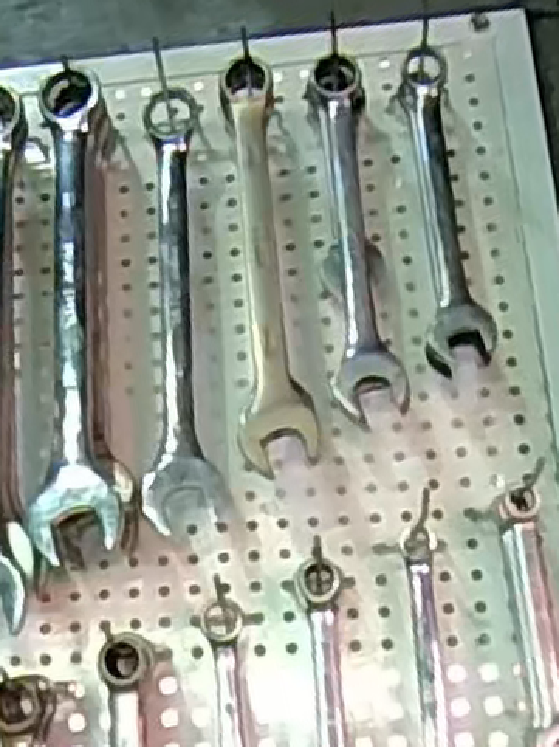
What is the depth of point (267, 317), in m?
0.578
